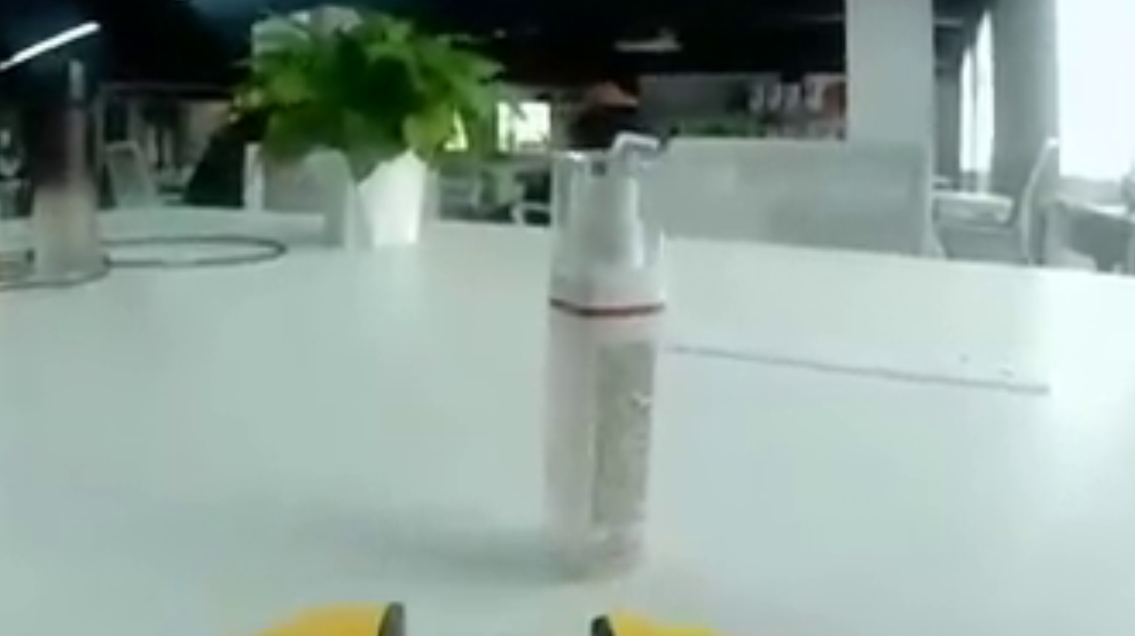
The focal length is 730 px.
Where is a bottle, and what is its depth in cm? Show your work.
Pixel: (610, 262)
Edges: (547, 351), (654, 356)
Size in the image = sqrt((654 - 547)**2 + (356 - 351)**2) = 107 px
True size ~ 3.0 cm
Depth = focal length * true size / size in the image = 730 * 3.0 / 107 = 20.5 cm
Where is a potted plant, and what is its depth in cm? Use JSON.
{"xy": [366, 87], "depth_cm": 86.1}
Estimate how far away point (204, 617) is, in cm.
17.5
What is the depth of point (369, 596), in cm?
19.4
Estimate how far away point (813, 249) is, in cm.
100.5
